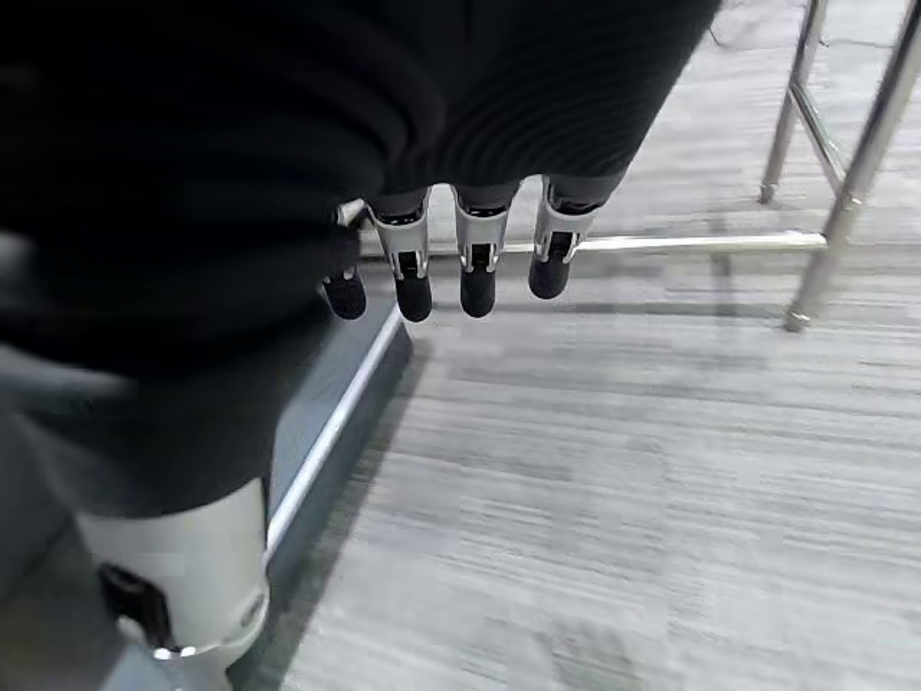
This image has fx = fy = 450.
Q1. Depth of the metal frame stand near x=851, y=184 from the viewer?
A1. 56.2 centimeters

